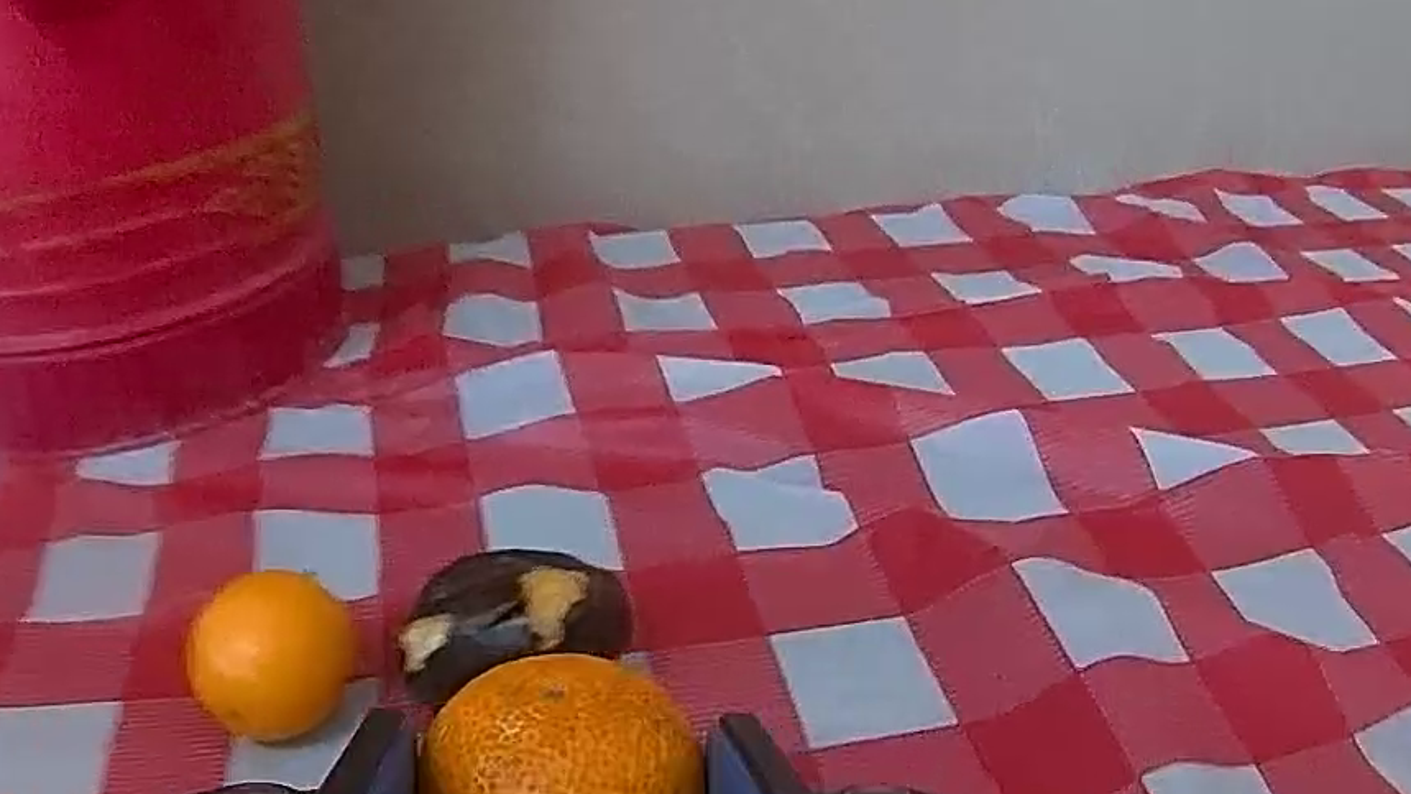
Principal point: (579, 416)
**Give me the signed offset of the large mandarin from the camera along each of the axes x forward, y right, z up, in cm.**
12.7, 0.0, -3.7

